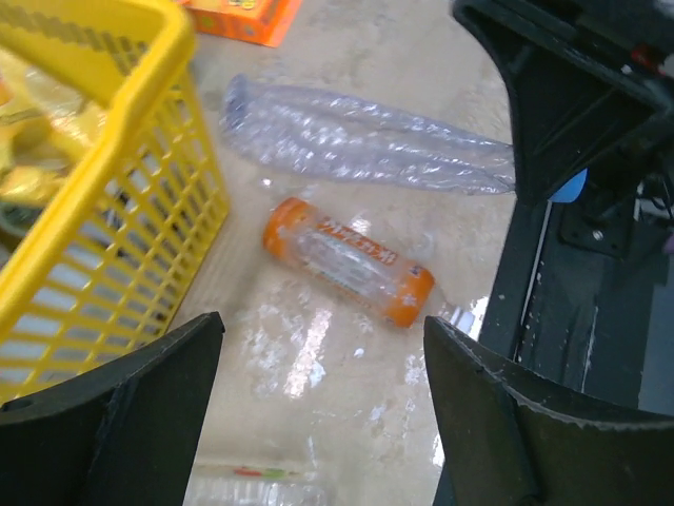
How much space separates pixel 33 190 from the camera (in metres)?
0.294

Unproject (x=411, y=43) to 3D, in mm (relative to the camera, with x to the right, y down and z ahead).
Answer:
(92, -290, 556)

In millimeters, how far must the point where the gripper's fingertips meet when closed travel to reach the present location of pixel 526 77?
142

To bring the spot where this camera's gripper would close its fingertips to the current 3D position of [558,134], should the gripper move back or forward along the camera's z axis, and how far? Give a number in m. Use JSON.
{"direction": "forward", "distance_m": 0.049}

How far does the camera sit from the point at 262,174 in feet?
1.611

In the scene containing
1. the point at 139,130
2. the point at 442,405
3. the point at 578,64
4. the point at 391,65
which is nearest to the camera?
the point at 442,405

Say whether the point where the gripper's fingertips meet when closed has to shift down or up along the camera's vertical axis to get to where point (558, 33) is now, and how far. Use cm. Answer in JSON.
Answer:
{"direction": "up", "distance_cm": 11.3}

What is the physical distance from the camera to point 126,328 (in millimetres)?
337

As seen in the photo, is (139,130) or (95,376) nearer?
(95,376)

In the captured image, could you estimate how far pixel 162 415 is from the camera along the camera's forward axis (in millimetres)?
98

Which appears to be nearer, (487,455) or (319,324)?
(487,455)

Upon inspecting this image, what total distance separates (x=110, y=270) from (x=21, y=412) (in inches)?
10.00

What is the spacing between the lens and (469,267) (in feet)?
1.444

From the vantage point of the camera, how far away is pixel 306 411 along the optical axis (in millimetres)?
395

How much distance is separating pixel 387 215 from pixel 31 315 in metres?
0.336

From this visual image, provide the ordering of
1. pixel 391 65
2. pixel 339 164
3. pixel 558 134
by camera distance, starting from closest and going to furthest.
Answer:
1. pixel 558 134
2. pixel 339 164
3. pixel 391 65

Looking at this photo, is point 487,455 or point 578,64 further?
point 578,64

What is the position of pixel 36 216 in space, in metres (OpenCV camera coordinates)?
(-0.303, -0.039, 0.400)

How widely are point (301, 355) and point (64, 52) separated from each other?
0.338 meters

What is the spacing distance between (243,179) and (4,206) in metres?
0.234

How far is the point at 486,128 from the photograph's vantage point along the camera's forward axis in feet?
1.649

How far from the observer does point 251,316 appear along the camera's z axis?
0.430m

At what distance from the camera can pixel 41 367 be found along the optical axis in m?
0.256

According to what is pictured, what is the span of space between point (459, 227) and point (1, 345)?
40.1 centimetres

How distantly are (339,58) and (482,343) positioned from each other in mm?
408

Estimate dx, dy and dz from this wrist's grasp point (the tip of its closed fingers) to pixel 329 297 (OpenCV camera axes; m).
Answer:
(-0.007, 0.019, 0.286)

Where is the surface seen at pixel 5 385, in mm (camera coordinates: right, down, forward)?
(-193, 74, 232)
